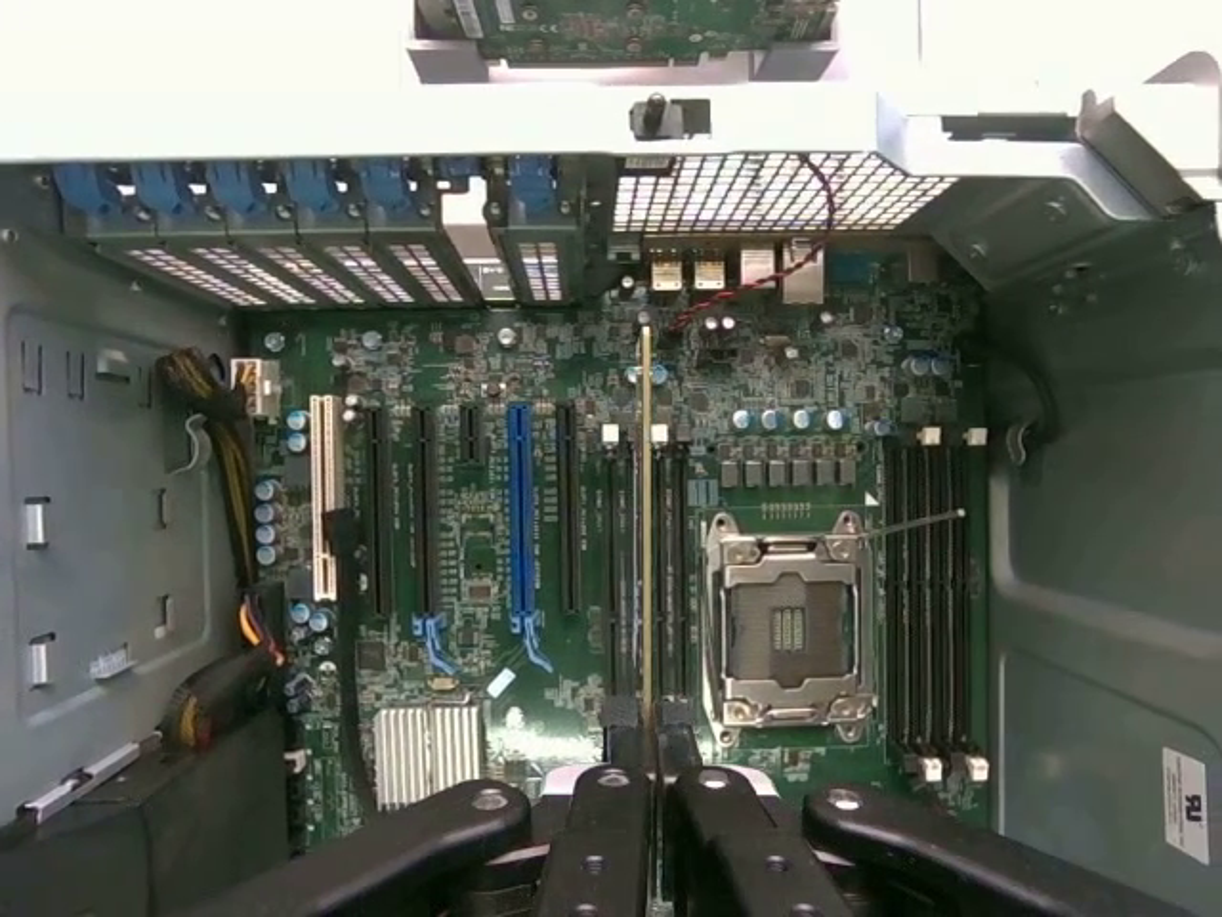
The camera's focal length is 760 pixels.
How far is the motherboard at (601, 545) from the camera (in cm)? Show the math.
Physical size ~ 31.7 cm
Opposite edges: (259, 558), (984, 532)
Size in the image = sqrt((984 - 259)**2 + (558 - 532)**2) = 725 px
Depth = focal length * physical size / size in the image = 760 * 31.7 / 725 = 33.2 cm
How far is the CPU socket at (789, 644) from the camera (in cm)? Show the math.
Physical size ~ 8.3 cm
Opposite edges: (788, 536), (790, 725)
Size in the image = sqrt((790 - 788)**2 + (725 - 536)**2) = 189 px
Depth = focal length * physical size / size in the image = 760 * 8.3 / 189 = 33.4 cm
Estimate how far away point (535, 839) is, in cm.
10.0
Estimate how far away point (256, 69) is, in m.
0.338
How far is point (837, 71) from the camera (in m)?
0.348
